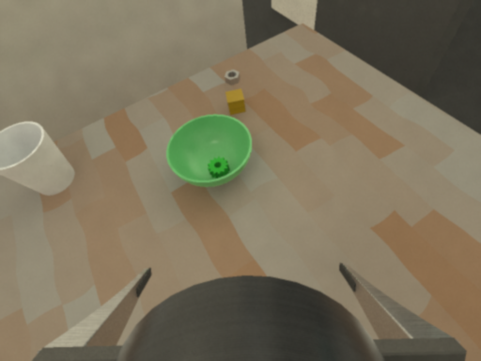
Relative to the gripper's fingertips, the nut is positioned 18 mm left, 155 mm up and 414 mm forward.
To be in line with the bowl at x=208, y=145, the fingertips should slide 55 mm left.
The gripper's remaining advance to be level with the cup is 242 mm.
The forward distance from the fingertips along the gripper's axis to the bowl is 312 mm.
